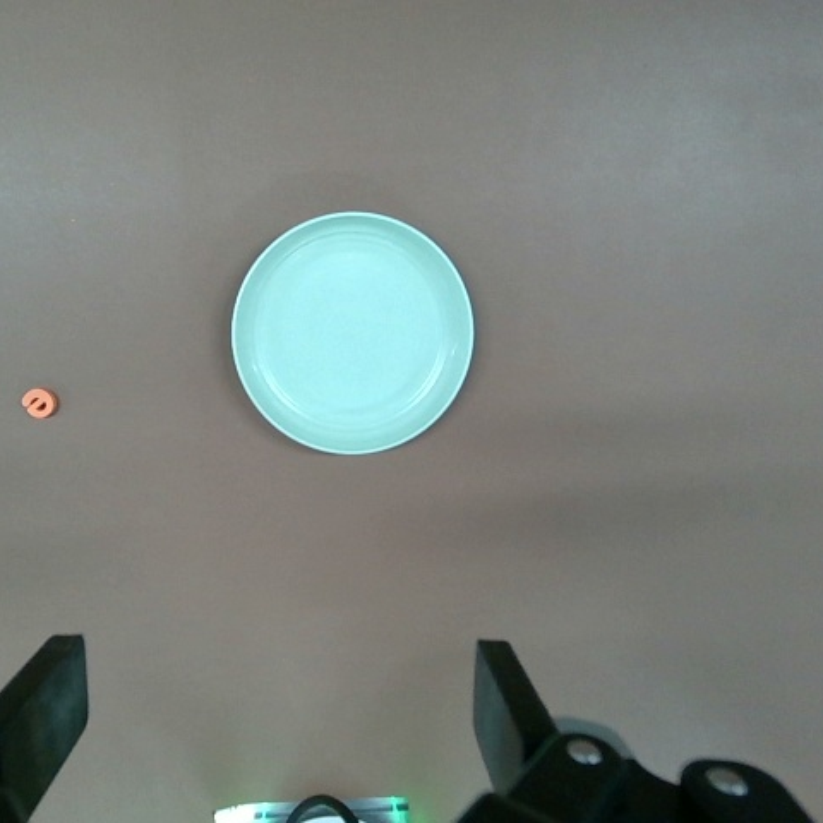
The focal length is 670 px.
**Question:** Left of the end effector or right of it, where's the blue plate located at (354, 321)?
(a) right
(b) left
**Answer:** a

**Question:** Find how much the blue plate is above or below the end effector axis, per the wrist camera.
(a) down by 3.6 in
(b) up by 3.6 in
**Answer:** b

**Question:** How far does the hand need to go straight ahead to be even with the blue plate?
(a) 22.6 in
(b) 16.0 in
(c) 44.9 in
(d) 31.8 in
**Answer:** b

